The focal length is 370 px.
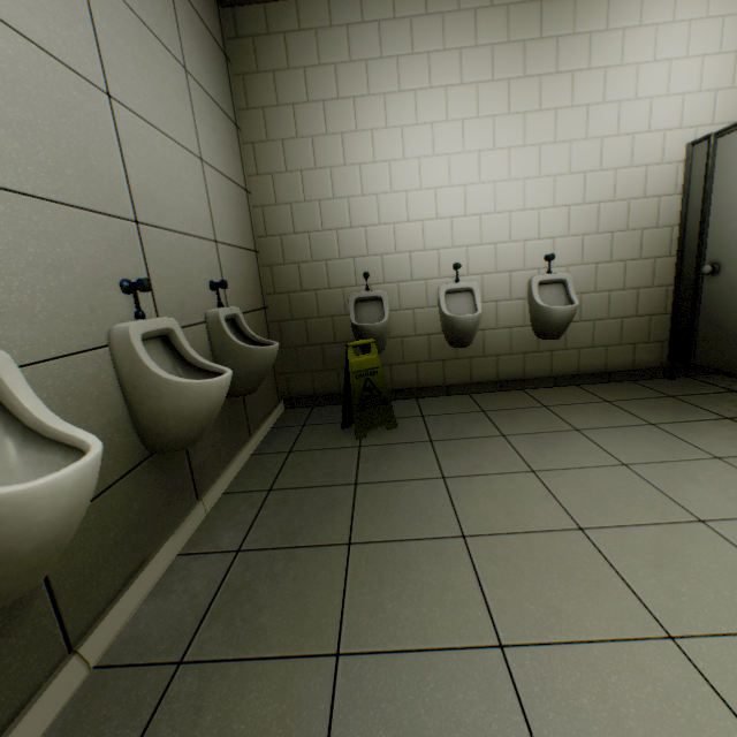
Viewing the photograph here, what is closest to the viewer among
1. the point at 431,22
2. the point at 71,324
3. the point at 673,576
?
the point at 71,324

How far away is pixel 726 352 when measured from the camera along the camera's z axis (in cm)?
280

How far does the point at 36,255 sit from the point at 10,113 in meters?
0.40

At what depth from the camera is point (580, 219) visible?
125 inches

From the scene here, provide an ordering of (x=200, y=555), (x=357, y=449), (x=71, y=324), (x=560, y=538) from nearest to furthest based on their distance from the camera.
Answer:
(x=71, y=324)
(x=560, y=538)
(x=200, y=555)
(x=357, y=449)

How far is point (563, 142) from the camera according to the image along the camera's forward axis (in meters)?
3.04

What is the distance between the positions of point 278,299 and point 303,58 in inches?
75.9

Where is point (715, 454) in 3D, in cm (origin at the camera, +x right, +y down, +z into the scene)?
(195, 48, 207)

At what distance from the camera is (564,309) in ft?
9.82

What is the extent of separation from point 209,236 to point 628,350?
11.9 ft

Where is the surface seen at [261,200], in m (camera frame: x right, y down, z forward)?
(-0.92, -1.45, 3.19)

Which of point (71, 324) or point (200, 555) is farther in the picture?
point (200, 555)

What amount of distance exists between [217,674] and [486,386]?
9.69 ft

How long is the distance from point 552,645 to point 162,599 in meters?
1.38

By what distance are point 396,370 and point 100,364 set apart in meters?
2.49

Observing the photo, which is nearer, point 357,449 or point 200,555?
point 200,555

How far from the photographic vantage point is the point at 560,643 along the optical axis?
43.8 inches

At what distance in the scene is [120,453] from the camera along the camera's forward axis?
1.40 m

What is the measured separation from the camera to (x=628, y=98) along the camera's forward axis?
9.70ft

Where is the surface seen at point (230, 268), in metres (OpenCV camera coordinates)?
(-0.97, -0.71, 2.61)

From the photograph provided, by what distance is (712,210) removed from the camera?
2814 millimetres

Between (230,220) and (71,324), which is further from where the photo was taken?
(230,220)

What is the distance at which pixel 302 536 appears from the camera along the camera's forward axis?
1.71 m
